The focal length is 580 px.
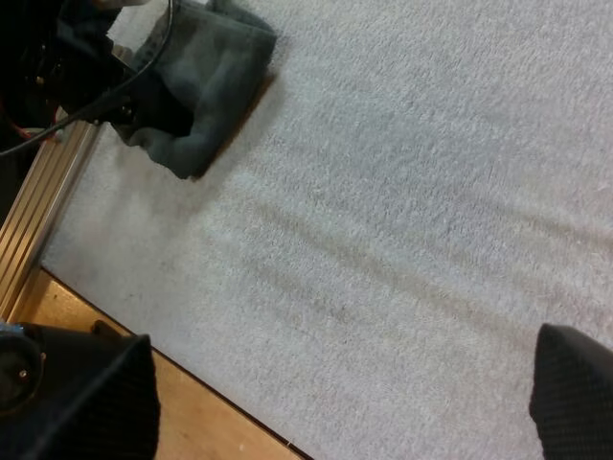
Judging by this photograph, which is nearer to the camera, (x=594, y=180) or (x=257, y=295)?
(x=594, y=180)

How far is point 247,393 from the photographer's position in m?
0.461

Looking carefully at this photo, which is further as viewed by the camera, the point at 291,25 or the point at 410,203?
the point at 291,25

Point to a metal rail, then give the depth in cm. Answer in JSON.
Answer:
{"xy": [34, 211], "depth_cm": 68.3}

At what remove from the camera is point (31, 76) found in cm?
45.7

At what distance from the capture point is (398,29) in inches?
19.11

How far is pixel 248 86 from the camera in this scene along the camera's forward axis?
533 mm

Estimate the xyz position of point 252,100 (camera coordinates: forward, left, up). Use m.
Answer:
(0.552, 0.058, 0.131)

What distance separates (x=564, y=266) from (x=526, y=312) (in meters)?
0.037

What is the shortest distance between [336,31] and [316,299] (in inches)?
9.56

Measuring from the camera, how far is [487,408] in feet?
1.193

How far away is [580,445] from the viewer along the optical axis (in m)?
0.092

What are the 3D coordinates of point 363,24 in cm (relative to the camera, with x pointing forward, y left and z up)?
(50.7, -4.3, 18.6)

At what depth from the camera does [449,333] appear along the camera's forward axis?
1.277 ft

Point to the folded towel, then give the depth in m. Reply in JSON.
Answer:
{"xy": [215, 67], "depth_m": 0.553}

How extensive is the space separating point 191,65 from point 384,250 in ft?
0.931

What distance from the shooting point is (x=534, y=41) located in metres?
0.418

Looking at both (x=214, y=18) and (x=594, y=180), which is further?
(x=214, y=18)

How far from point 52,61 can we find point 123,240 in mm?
196
